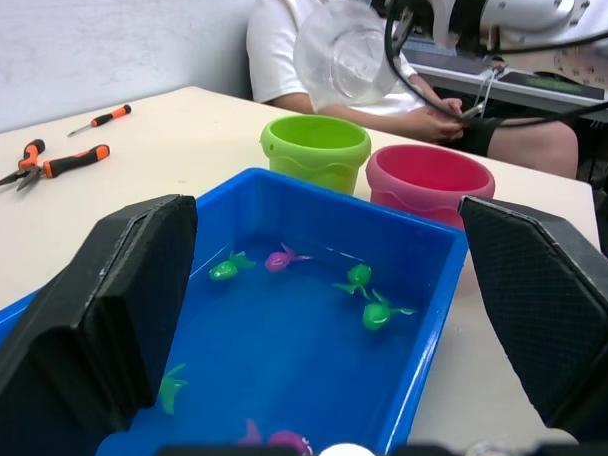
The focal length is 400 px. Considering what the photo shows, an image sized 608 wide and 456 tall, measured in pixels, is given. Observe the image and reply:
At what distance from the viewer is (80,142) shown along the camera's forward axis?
0.562 meters

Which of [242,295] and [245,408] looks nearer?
[245,408]

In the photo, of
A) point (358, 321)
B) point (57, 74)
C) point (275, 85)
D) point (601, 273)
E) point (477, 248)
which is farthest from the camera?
point (275, 85)

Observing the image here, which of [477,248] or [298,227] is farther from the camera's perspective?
[298,227]

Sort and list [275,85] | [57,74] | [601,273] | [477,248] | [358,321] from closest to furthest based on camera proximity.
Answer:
[601,273]
[477,248]
[358,321]
[57,74]
[275,85]

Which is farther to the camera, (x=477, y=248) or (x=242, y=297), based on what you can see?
(x=242, y=297)

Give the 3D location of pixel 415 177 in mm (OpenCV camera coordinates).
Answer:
(111, -50, 390)

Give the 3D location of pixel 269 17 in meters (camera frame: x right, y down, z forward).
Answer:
(-0.077, -0.464, 0.854)

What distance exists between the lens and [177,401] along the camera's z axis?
0.227 metres

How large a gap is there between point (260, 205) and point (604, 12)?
29.5cm

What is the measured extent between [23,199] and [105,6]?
0.433 metres

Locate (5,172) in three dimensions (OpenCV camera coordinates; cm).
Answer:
(-37.3, -6.9, 47.9)

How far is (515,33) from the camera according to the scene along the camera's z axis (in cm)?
30.2

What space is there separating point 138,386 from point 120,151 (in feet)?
1.796

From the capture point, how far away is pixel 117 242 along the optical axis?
2.63 inches

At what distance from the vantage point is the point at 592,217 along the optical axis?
44.4 centimetres

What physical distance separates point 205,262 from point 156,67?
0.639 meters

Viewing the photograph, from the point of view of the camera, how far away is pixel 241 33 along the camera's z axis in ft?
3.161

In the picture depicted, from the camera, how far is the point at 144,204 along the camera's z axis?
0.083m

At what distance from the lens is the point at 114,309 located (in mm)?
59

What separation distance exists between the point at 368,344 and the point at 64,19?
69.9cm

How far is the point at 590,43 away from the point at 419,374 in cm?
27.4

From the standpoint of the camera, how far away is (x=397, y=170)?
37.9 centimetres
